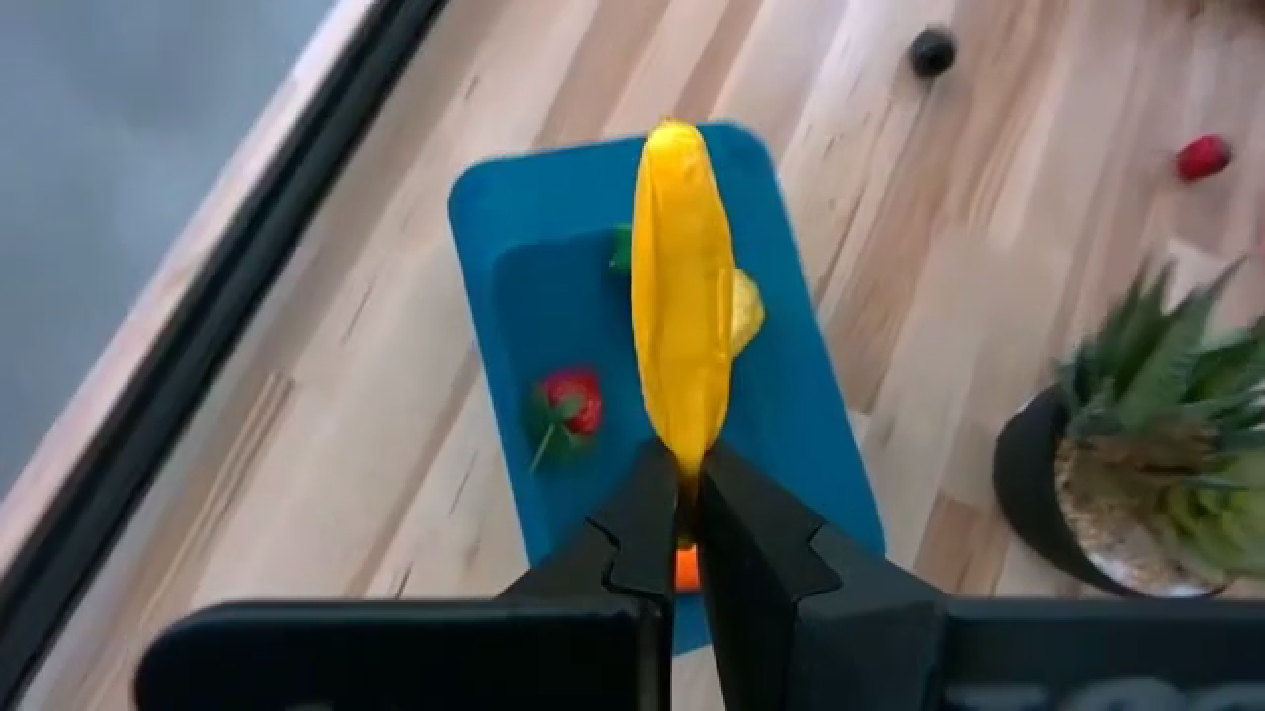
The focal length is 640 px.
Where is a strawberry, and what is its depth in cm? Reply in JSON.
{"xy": [568, 395], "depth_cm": 26.0}
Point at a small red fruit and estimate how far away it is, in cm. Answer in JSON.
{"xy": [1206, 157], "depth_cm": 35.6}
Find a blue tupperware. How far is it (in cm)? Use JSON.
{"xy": [538, 206], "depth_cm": 27.3}
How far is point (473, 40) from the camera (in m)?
0.313
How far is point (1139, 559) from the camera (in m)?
0.255
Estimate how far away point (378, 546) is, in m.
0.266
